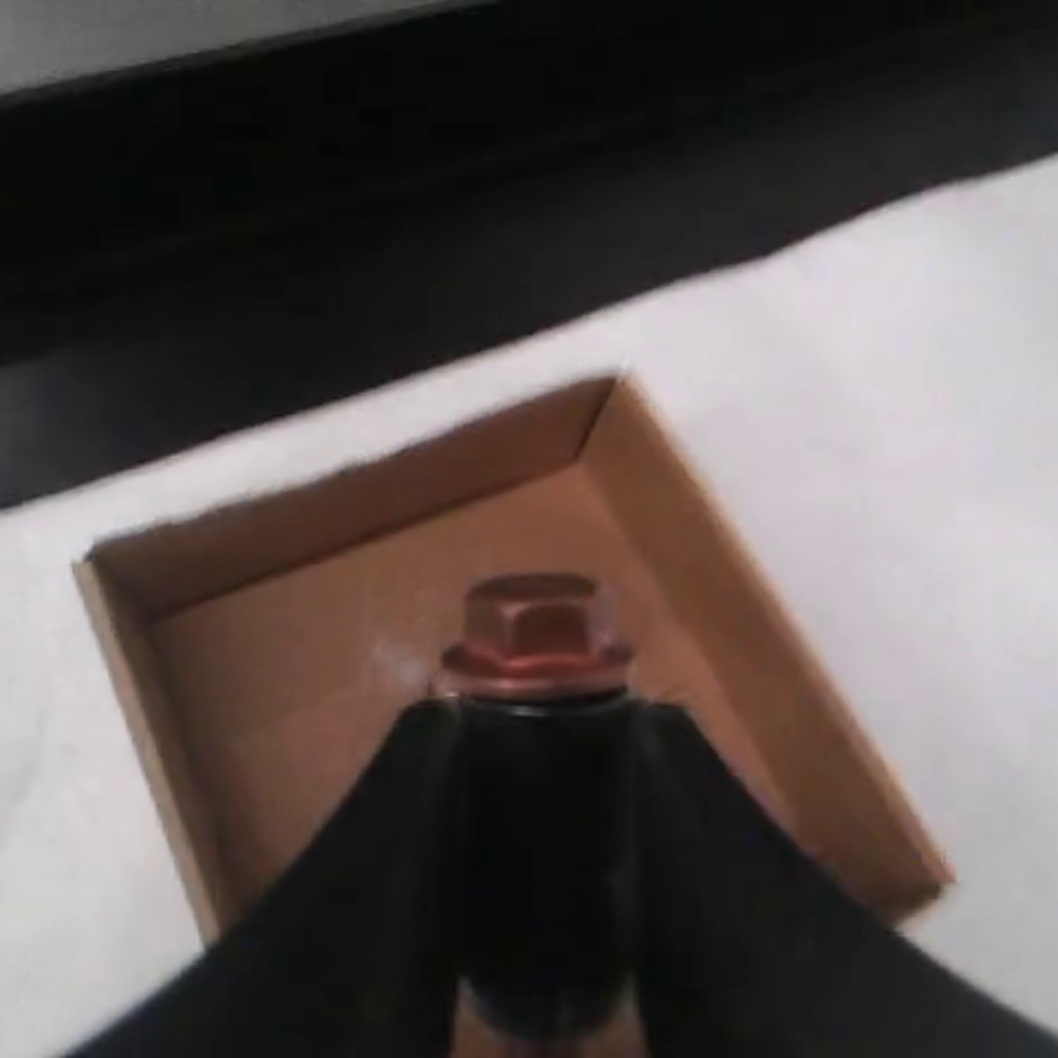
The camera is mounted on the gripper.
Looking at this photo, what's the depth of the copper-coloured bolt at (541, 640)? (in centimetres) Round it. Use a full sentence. The camera depth at the copper-coloured bolt at (541, 640) is 11 cm.
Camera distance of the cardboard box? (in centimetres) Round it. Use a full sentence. The cardboard box lies at roughly 28 cm from the camera.
